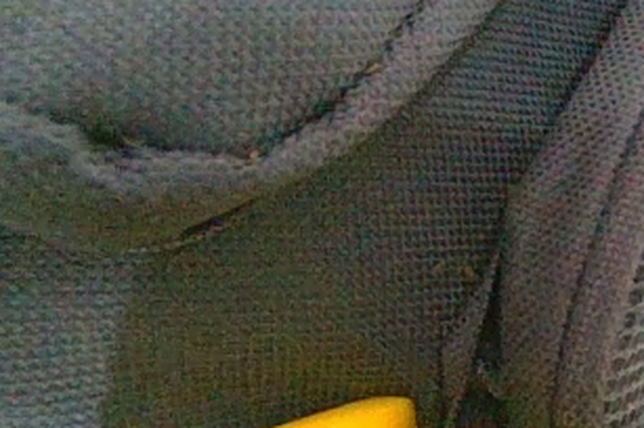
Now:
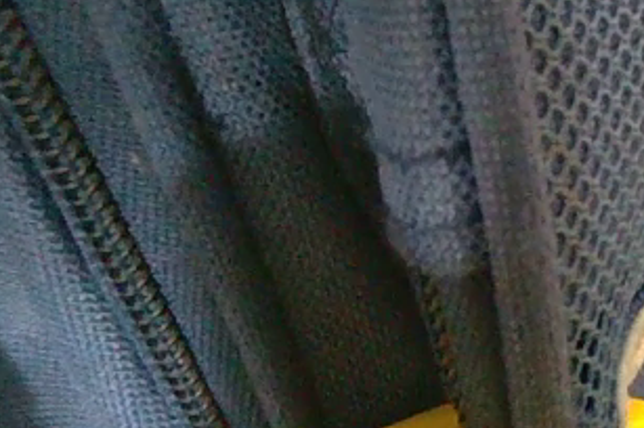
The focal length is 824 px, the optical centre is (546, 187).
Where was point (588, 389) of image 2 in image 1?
moved
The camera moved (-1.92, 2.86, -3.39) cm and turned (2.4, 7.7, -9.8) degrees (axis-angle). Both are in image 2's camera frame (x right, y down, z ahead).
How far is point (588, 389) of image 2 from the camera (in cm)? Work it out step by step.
In image 1: it moved, so can't triangulate
Depth by eye: about 6.8 cm
